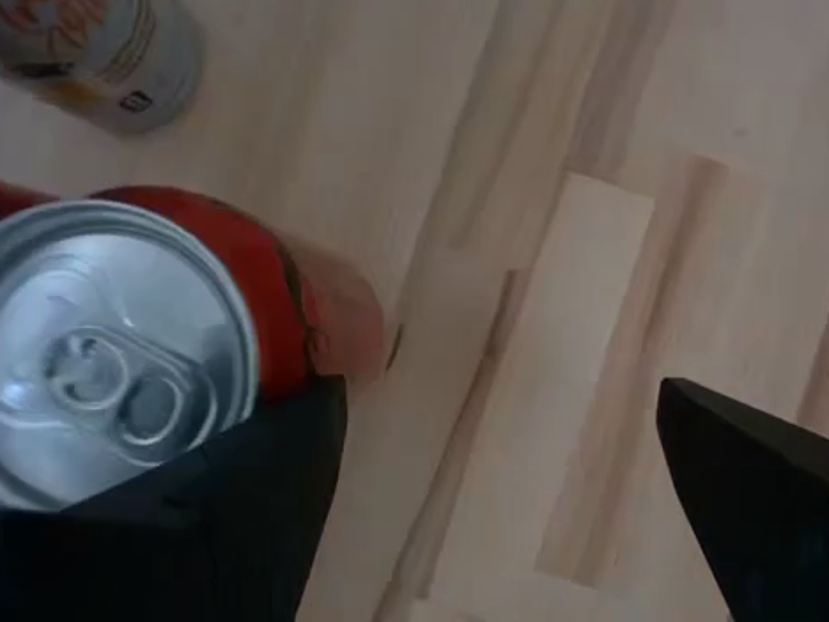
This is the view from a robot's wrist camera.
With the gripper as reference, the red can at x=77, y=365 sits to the left.
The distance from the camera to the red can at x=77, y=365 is 9 centimeters.
